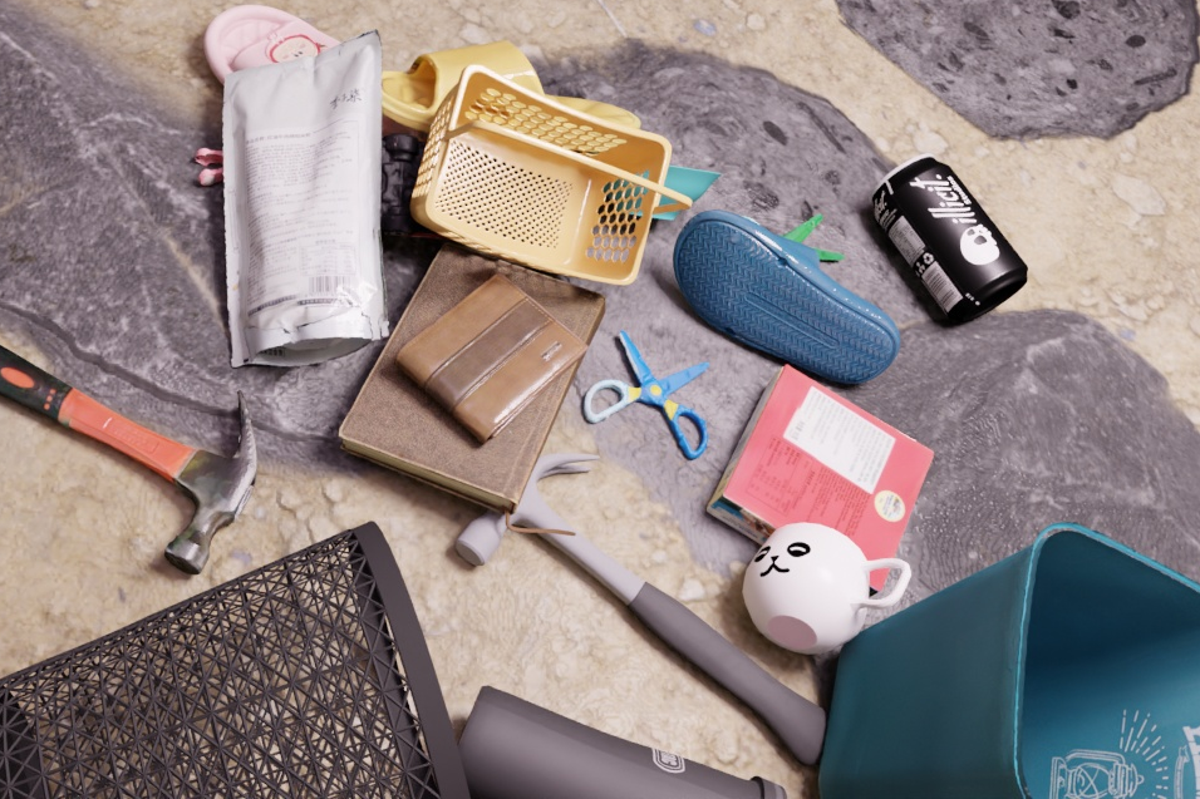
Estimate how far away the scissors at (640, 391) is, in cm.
95.8
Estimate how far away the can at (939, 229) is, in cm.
106.5
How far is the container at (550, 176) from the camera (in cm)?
88.9
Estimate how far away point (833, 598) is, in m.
0.806
